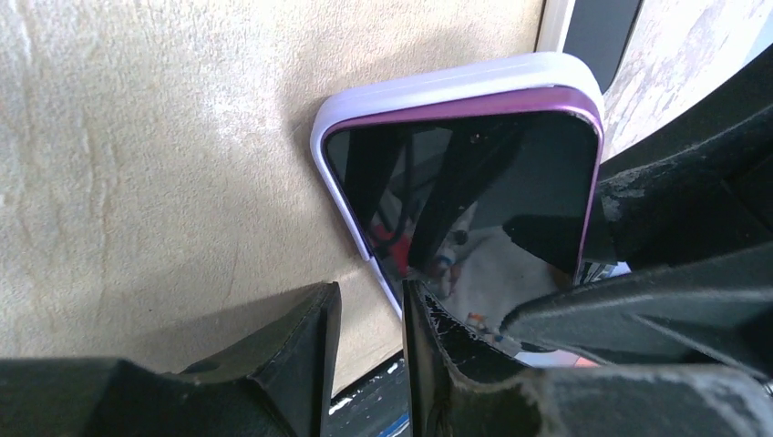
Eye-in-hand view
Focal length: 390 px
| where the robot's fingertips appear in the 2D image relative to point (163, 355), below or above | above |
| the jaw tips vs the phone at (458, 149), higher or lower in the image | lower |
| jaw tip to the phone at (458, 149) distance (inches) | 2.6 |
